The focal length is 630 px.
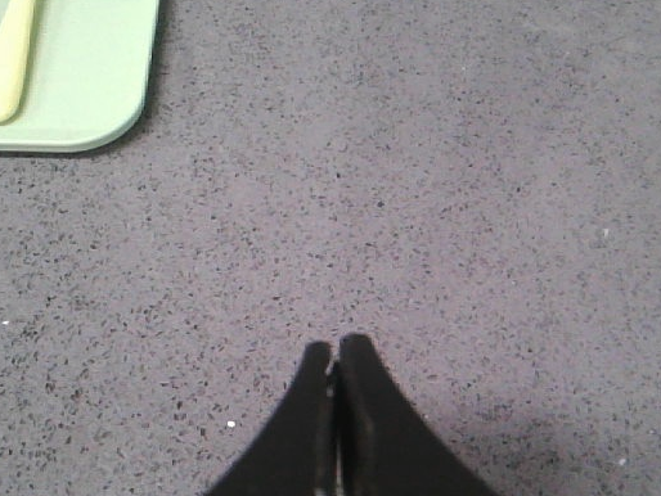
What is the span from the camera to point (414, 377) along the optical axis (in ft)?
0.901

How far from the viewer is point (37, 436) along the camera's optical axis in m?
0.252

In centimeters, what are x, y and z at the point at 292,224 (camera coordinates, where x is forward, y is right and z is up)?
(30.7, -1.8, 1.2)

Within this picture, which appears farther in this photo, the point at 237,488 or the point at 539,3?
the point at 539,3

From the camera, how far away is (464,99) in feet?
1.165

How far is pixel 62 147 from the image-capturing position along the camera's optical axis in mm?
308

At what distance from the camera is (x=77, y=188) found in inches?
12.09

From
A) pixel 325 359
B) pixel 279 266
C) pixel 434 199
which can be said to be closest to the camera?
pixel 325 359

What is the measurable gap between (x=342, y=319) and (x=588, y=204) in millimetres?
144

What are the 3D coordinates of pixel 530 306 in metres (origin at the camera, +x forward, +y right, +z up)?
(0.295, 0.092, -0.027)

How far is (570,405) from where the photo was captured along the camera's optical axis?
274 millimetres

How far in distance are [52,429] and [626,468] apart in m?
0.229

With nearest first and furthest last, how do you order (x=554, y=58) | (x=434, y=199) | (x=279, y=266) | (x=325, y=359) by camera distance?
1. (x=325, y=359)
2. (x=279, y=266)
3. (x=434, y=199)
4. (x=554, y=58)

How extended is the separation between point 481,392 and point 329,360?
0.185 m

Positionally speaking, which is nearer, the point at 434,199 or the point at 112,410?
the point at 112,410

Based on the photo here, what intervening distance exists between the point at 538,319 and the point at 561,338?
0.013m

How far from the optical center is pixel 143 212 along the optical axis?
303mm

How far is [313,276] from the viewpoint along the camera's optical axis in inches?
11.56

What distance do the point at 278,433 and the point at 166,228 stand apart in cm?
23.1

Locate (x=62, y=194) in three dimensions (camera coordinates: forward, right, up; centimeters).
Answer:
(30.4, -12.8, 2.6)

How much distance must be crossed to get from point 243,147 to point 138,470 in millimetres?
160

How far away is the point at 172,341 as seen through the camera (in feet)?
0.899

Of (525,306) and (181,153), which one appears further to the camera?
(181,153)
